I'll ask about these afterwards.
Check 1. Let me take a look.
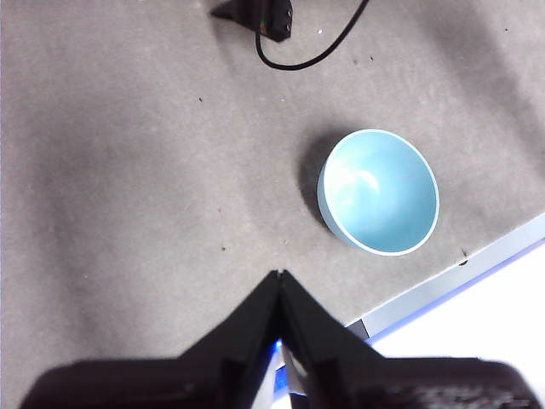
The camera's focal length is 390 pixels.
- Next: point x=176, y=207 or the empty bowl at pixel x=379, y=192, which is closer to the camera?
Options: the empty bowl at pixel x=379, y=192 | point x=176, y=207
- point x=176, y=207
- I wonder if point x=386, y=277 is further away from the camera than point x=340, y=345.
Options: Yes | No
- Yes
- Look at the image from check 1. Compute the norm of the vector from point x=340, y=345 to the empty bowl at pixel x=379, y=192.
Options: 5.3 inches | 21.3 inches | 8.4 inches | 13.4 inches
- 13.4 inches
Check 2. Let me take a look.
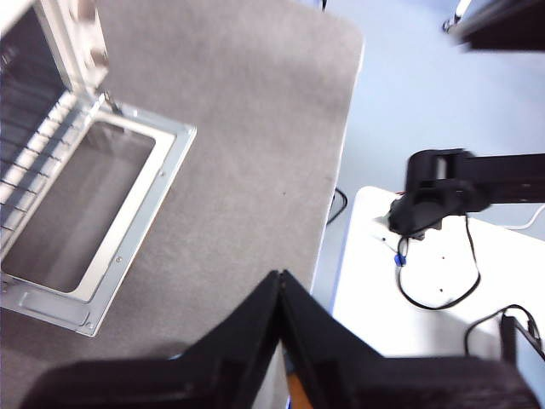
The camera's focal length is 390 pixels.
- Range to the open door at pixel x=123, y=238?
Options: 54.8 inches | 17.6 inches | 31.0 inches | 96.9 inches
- 17.6 inches
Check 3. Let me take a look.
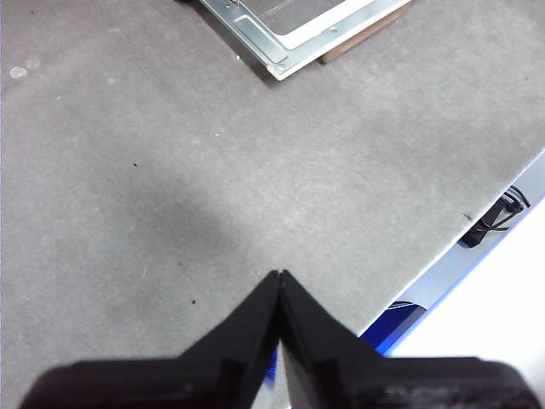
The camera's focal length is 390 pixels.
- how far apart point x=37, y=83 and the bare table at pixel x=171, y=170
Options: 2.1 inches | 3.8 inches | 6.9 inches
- 6.9 inches
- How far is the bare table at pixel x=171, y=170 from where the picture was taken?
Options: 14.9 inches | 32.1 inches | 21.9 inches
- 14.9 inches
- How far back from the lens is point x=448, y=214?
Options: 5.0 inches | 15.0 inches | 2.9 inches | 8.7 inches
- 15.0 inches
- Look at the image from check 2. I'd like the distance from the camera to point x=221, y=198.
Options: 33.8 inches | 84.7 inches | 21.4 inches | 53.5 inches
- 21.4 inches
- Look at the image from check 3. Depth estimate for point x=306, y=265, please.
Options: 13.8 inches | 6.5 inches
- 13.8 inches
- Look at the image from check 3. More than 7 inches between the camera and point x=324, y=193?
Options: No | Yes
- Yes
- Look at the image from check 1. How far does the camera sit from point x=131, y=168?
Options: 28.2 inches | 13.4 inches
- 13.4 inches
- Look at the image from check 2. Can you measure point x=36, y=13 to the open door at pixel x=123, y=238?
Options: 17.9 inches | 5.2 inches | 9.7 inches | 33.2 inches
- 9.7 inches
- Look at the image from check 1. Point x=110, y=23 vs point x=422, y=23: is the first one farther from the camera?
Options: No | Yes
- No
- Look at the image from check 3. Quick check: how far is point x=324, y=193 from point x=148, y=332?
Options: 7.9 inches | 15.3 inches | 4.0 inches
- 7.9 inches
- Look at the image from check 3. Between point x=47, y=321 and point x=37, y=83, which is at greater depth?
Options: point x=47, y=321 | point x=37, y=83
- point x=37, y=83
